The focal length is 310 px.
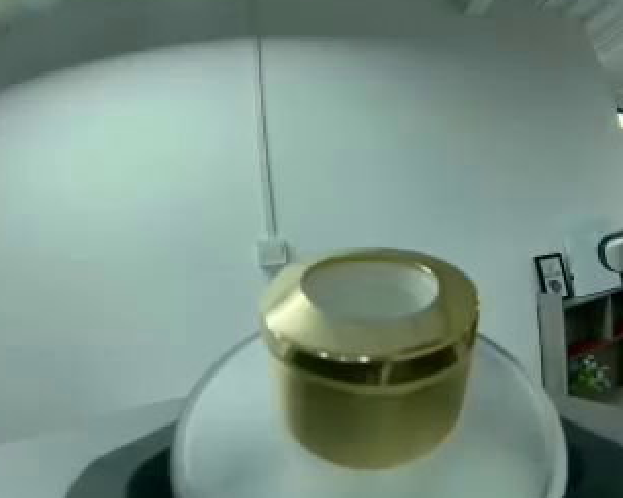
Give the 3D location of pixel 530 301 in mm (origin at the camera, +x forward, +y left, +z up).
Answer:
(1072, -898, -224)

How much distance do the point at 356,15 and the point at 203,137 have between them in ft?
2.765

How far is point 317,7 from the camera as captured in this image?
1.128 meters

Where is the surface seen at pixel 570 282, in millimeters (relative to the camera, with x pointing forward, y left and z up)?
(1057, -1125, -156)

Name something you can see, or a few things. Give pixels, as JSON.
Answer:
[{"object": "small bottle", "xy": [370, 409]}]

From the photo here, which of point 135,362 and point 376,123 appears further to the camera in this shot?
point 376,123

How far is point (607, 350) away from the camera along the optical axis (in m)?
1.017

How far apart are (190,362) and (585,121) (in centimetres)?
215.5

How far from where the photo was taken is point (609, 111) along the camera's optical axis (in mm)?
1226

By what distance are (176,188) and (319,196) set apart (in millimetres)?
486

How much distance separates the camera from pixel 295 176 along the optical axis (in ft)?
3.445

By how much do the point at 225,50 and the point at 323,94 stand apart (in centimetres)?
42.9

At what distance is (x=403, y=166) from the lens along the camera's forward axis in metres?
1.083

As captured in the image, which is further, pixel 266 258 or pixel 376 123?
pixel 376 123

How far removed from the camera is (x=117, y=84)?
3.402ft

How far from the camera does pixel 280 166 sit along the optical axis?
1049 millimetres

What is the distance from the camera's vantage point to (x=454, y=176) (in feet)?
3.588

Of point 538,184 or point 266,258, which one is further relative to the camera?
point 538,184
